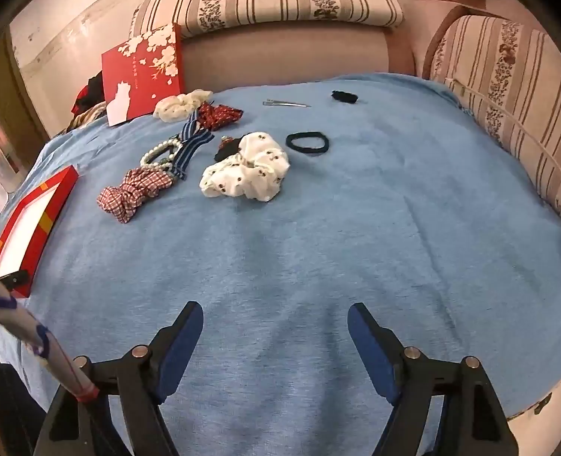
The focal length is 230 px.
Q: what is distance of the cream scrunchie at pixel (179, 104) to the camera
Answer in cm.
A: The depth is 39.1 cm.
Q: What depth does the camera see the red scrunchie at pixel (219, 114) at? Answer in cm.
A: Around 31.2 cm.
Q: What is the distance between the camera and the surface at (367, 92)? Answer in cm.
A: Roughly 40.5 cm from the viewpoint.
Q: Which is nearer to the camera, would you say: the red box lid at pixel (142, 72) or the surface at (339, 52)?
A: Pretty sure it's the red box lid at pixel (142, 72).
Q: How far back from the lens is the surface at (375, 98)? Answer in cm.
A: The camera is 37.8 cm from the surface at (375, 98).
